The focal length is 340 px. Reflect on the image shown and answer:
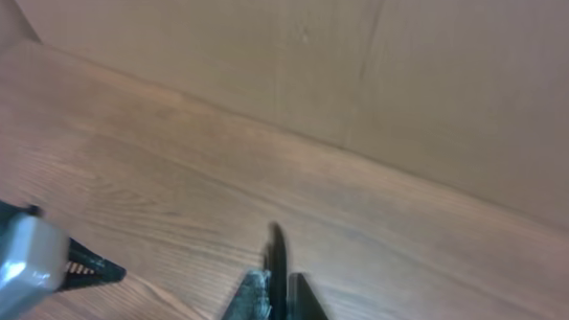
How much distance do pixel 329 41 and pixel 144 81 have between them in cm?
48.8

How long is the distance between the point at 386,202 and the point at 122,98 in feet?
1.993

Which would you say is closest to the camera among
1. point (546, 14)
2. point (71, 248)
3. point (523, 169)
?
point (71, 248)

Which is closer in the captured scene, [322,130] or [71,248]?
[71,248]

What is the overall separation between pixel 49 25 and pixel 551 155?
1051 mm

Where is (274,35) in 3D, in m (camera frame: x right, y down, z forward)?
(-0.016, -0.202, 0.551)

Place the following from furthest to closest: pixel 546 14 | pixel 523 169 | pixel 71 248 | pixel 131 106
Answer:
pixel 131 106 → pixel 523 169 → pixel 546 14 → pixel 71 248

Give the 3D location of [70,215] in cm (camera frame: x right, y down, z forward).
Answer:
(-37.6, 9.8, 59.0)

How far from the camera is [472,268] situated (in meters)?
0.544

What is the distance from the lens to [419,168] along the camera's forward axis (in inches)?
24.96

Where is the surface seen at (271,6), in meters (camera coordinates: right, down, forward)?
(-0.020, -0.232, 0.515)

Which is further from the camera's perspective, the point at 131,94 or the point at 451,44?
the point at 131,94

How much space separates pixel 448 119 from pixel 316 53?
231 millimetres

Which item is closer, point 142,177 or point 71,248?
point 71,248

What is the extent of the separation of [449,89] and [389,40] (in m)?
0.113

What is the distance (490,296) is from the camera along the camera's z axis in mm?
519

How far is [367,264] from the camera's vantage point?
1.792 ft

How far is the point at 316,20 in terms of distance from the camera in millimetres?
499

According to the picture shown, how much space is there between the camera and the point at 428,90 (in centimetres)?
50.7

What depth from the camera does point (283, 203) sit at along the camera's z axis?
611 millimetres

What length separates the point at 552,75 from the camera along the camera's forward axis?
1.370 ft

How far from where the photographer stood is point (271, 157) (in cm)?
67.0

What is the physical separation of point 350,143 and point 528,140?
0.932ft
